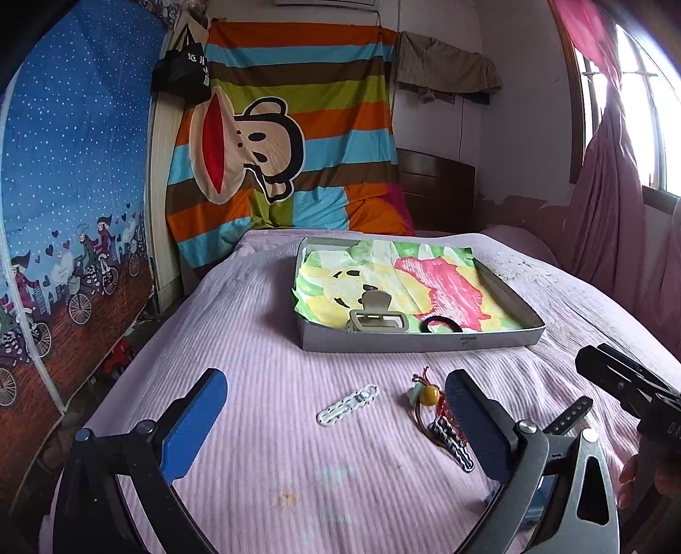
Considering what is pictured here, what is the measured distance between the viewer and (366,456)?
0.514 ft

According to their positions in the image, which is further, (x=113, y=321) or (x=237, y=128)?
(x=237, y=128)

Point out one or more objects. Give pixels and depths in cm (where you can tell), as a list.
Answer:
- tray (421,341): 26.0 cm
- white chain bracelet (348,403)

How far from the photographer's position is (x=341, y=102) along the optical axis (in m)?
1.283

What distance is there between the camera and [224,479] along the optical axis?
0.115 m

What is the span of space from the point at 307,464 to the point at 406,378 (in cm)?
13.0

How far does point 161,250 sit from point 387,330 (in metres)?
1.289

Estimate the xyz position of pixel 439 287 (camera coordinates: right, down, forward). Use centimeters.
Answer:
(17.4, -1.6, 42.1)

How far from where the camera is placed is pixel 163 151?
36.32 inches

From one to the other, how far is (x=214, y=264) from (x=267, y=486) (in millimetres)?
1262

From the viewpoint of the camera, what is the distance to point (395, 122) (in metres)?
1.456

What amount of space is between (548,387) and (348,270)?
33.9cm

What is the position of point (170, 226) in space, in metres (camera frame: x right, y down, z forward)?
(-0.849, -0.359, 1.116)

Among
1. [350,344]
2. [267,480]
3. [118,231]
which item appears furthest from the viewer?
[118,231]

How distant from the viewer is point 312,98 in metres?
1.254

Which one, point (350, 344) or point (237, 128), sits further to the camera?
point (237, 128)

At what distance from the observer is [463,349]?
0.278m

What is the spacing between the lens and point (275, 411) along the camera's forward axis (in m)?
0.172
